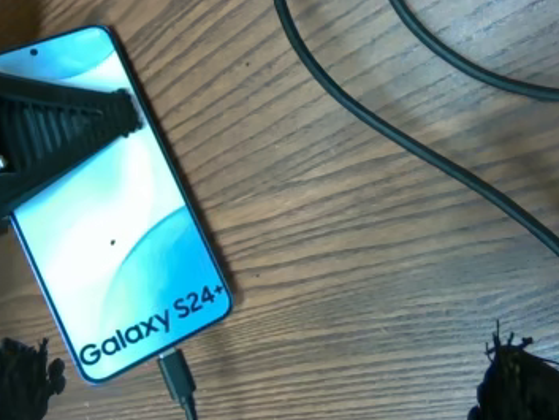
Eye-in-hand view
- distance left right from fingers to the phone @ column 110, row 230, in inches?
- 3.0 inches to the left, roughly.
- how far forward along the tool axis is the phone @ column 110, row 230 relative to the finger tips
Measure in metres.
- The phone @ column 110, row 230 is 0.141 metres ahead.
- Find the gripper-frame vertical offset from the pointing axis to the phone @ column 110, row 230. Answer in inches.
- It's 2.0 inches down in the gripper's frame.
